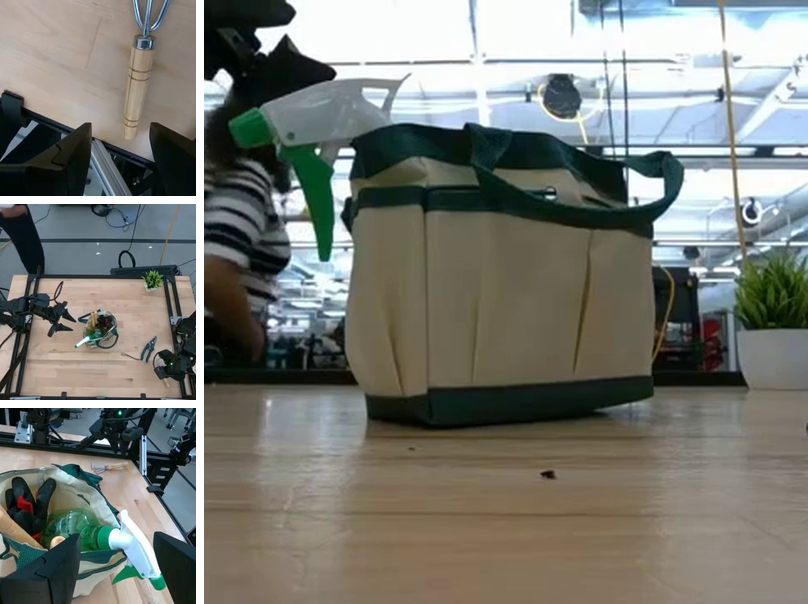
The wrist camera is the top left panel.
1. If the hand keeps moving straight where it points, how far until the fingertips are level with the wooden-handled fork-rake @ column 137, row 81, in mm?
33
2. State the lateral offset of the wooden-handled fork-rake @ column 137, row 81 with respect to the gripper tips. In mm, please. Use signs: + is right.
+16
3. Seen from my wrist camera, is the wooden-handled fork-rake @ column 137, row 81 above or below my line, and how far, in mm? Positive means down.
-21
